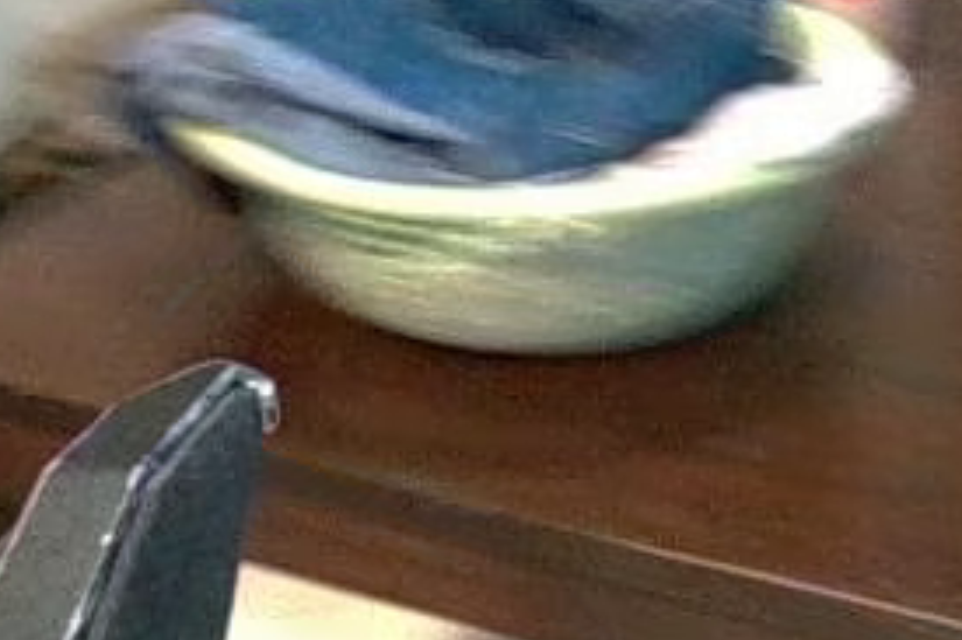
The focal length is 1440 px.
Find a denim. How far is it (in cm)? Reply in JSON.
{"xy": [522, 54], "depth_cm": 68.7}
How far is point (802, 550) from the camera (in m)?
0.467
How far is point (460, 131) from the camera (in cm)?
56.3
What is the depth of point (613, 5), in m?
0.675
